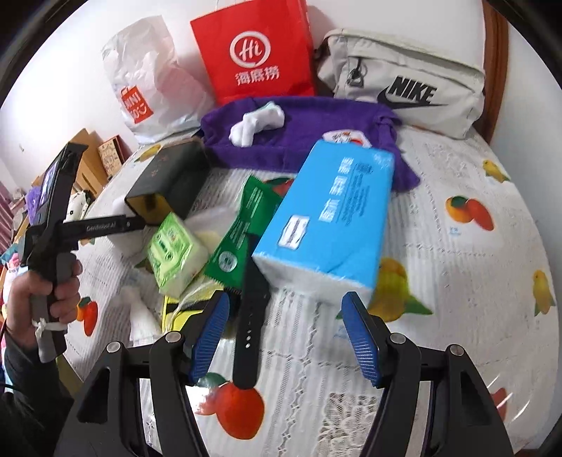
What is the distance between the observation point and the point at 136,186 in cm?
23.0

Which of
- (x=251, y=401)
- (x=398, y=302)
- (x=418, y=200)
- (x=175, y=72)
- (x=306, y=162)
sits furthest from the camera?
(x=175, y=72)

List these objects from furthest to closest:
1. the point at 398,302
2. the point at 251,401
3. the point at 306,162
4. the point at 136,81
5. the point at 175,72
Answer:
the point at 175,72 → the point at 136,81 → the point at 306,162 → the point at 398,302 → the point at 251,401

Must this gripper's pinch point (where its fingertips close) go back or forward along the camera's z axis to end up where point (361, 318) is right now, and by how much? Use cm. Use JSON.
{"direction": "back", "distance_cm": 4.2}

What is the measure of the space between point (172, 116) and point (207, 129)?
134 mm

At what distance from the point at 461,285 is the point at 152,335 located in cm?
31.4

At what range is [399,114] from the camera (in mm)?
316

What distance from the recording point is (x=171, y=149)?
0.263m

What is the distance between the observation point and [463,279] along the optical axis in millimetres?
160

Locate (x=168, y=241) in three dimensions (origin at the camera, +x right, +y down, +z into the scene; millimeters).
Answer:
(-107, 2, 177)

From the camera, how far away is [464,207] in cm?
20.7

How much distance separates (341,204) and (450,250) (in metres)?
0.139

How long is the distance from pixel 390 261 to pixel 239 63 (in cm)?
45.8

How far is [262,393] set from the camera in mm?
140

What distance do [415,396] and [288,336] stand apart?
131 millimetres

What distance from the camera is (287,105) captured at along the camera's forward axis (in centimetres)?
38.5

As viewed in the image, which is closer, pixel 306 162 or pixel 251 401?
pixel 251 401

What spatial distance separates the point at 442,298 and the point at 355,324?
0.430 feet

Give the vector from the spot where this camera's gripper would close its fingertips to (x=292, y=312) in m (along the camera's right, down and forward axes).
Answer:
(0.005, 0.026, 0.047)

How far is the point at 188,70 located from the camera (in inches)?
15.19

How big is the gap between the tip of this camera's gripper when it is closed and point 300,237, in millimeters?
44

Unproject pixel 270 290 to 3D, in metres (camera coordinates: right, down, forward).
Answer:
(-0.013, 0.046, 0.190)

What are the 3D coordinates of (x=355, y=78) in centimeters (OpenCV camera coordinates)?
(13.0, -29.8, 30.6)

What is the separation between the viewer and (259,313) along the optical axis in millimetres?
172

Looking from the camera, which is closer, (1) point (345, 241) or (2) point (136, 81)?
(1) point (345, 241)

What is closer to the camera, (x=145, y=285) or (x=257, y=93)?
(x=145, y=285)

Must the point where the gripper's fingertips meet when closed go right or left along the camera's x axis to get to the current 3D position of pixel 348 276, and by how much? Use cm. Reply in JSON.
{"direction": "right", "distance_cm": 3.9}
